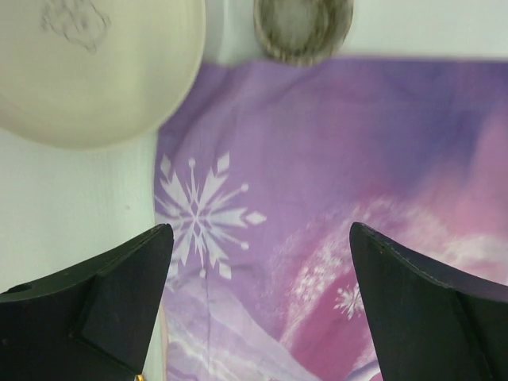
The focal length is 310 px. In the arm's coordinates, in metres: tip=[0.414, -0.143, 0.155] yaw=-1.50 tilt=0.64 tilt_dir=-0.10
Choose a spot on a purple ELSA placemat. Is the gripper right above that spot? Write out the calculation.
Purple ELSA placemat: at (278, 155)
Spot straight below the gripper: (243, 176)
Offset right in the image ~ 0.031 m
Offset up in the image ~ 0.019 m
Image right, in the arm's axes = (cos(yaw), sin(yaw)) = (cos(-1.50), sin(-1.50)) = (0.071, -0.997)
Image up, in the arm's axes = (-sin(yaw), cos(yaw)) = (0.997, 0.071)
Move = offset right * image right + offset up * image up = 0.031 * (0.071, -0.997) + 0.019 * (0.997, 0.071) = (0.021, -0.030) m
Goal = tip + move = (0.414, -0.143) + (0.021, -0.030) = (0.435, -0.173) m
Length of the move = sqrt(0.021**2 + (-0.030)**2) = 0.037 m
Lined up (within 0.02 m)? 0.037 >= 0.02, so no
